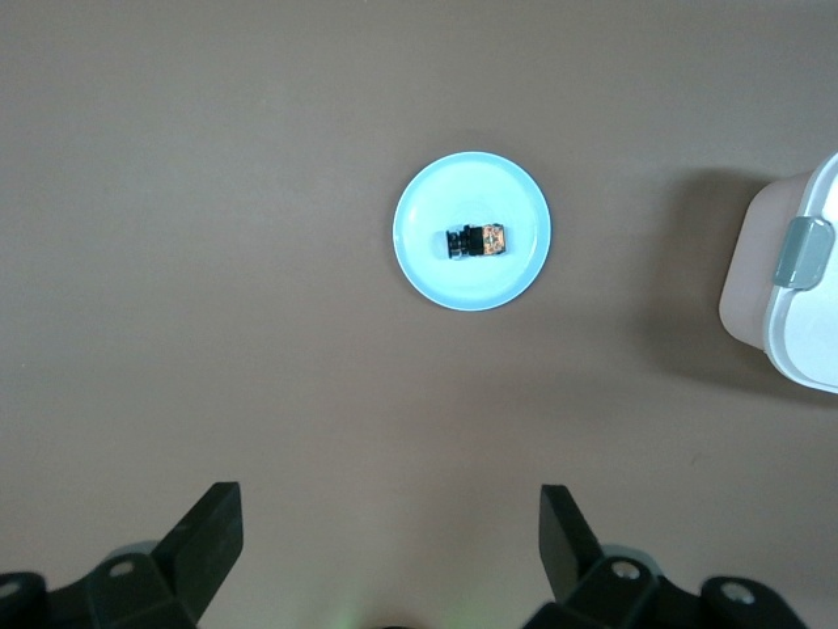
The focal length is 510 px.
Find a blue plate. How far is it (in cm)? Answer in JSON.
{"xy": [466, 189], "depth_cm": 60.5}
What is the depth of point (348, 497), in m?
0.674
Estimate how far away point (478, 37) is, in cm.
58.5
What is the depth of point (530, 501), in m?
0.669
